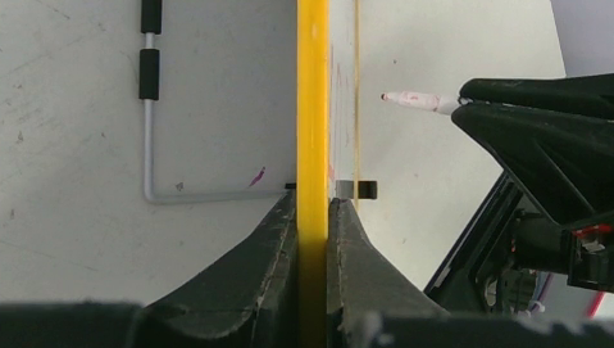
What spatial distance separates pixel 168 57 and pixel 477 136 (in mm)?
169

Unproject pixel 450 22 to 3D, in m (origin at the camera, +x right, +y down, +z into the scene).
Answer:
(0.136, -0.143, 0.511)

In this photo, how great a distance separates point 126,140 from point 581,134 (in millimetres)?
217

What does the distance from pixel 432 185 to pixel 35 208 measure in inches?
13.31

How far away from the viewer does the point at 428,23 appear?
48.4 cm

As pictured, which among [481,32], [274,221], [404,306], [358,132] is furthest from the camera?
[481,32]

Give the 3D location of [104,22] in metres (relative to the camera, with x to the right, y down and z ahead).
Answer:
(-0.100, -0.076, 0.277)

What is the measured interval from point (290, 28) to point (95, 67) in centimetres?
13.9

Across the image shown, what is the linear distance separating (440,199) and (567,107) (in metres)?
0.271

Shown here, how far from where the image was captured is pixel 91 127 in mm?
276

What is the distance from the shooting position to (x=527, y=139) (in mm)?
246

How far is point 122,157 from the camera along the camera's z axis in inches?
11.35

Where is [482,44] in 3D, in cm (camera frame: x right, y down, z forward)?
(18.3, -13.5, 56.1)

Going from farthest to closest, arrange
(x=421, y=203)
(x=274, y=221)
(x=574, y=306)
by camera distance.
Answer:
(x=574, y=306)
(x=421, y=203)
(x=274, y=221)

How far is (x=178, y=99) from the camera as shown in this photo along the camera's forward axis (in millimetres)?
309

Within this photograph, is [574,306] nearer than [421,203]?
No

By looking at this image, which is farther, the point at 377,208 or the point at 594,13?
the point at 594,13

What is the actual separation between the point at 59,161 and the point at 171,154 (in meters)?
0.060

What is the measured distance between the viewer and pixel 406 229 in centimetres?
47.3

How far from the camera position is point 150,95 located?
0.295 metres

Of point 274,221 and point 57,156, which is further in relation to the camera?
point 57,156

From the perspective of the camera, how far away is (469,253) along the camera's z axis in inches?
21.50

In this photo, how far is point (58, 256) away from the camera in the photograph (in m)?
0.268
